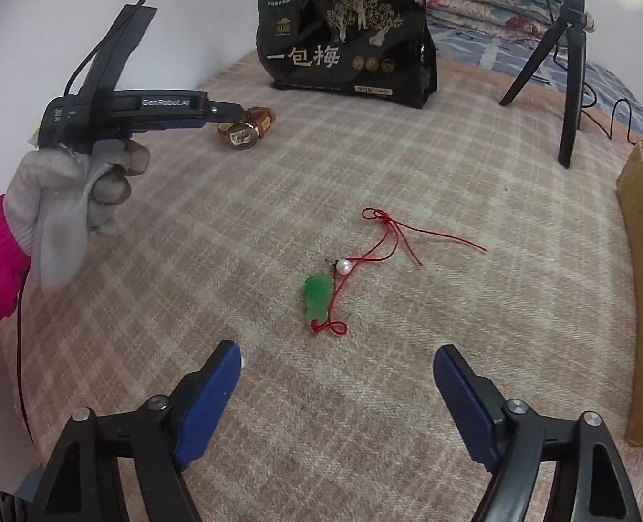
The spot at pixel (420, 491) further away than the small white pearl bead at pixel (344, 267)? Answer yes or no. no
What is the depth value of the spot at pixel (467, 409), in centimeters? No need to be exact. 7cm, roughly.
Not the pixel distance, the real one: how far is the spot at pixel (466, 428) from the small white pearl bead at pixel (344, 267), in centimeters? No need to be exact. Estimated: 11cm.
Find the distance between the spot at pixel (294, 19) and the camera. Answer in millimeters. Looks like 279mm.
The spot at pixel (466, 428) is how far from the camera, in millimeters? I'd say 71mm.
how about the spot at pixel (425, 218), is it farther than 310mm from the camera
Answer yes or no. no
